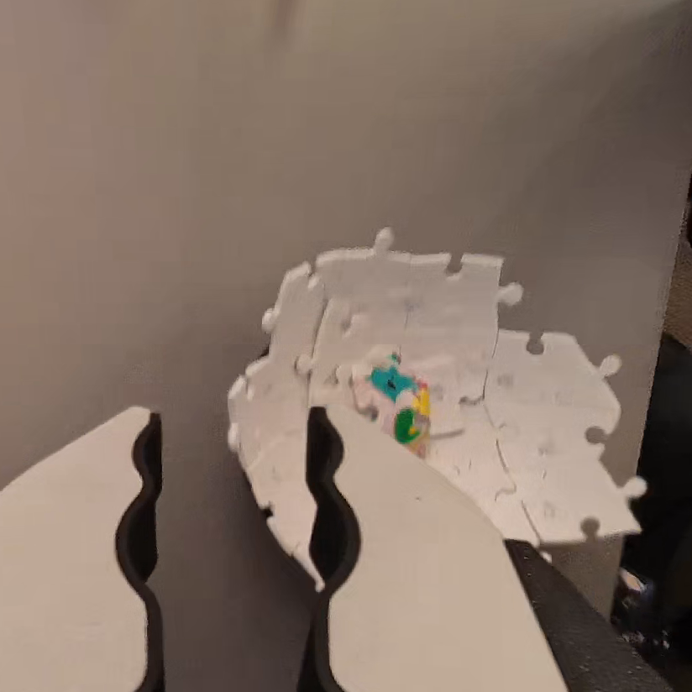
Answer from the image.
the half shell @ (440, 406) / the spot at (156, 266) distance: 10.4 centimetres
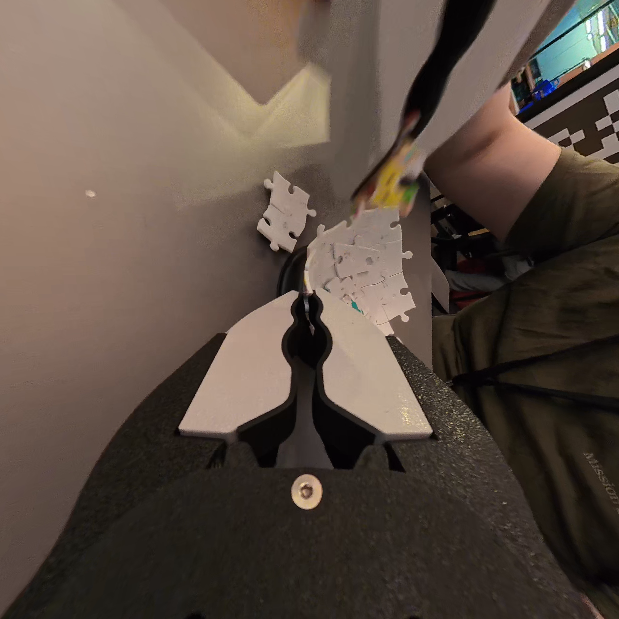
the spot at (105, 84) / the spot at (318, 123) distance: 15.4 centimetres
